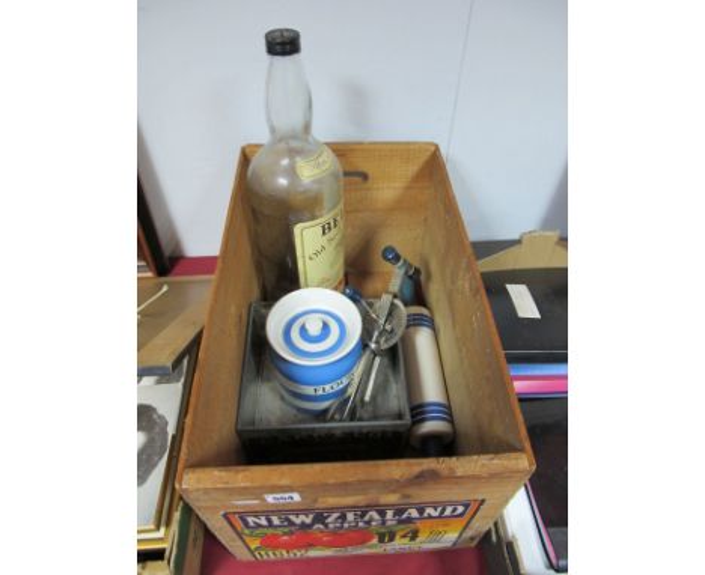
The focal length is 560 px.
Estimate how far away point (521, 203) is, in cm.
103.4
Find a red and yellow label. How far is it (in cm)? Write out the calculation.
Location: (353, 530)
Edge pixels: (238, 533), (476, 512)
Apparent size = √((476 - 238)² + (533 - 512)²) = 239 px
Actual size ≈ 25.2 cm
Distance = focal length × actual size / apparent size = 560 × 25.2 / 239 = 59.0 cm
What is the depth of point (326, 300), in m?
0.672
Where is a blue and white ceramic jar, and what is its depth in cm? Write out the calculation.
Location: (314, 346)
Edge pixels: (312, 413), (315, 288)
Apparent size = √((315 - 312)² + (413 - 288)²) = 125 px
Actual size ≈ 14.1 cm
Distance = focal length × actual size / apparent size = 560 × 14.1 / 125 = 63.2 cm
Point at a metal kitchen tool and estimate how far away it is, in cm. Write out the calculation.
Location: (372, 346)
Edge pixels: (342, 420), (402, 270)
Apparent size = √((402 - 342)² + (420 - 270)²) = 162 px
Actual size ≈ 20.4 cm
Distance = focal length × actual size / apparent size = 560 × 20.4 / 162 = 70.5 cm
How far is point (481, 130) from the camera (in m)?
0.885
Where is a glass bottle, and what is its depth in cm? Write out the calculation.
Location: (296, 185)
Edge pixels: (283, 29), (302, 285)
Apparent size = √((302 - 283)² + (285 - 29)²) = 257 px
Actual size ≈ 33.8 cm
Distance = focal length × actual size / apparent size = 560 × 33.8 / 257 = 73.6 cm
